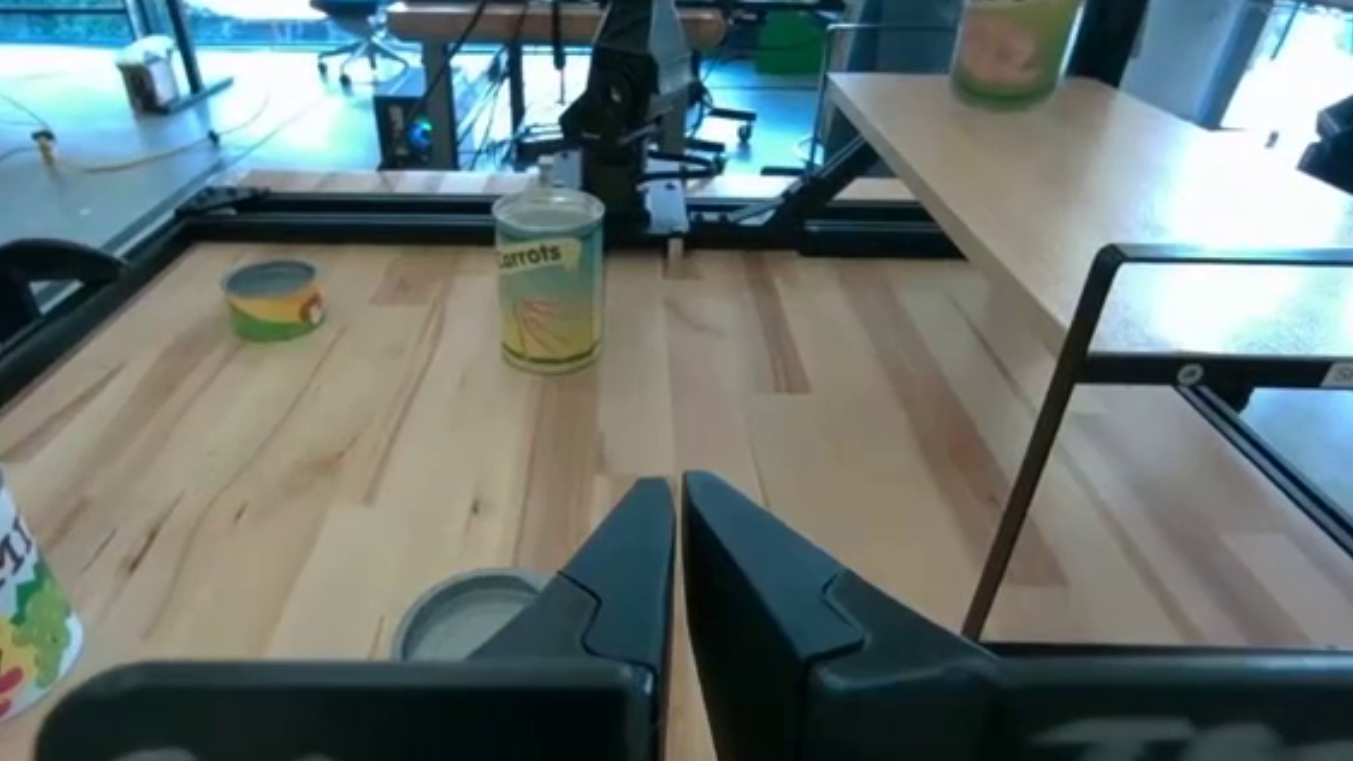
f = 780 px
To pick up the yellow-green can at (547, 217), how wide is it across in metres? 0.063 m
What would a ruler say the yellow-green can at (547, 217) is, lengthwise in metres? 0.113 m
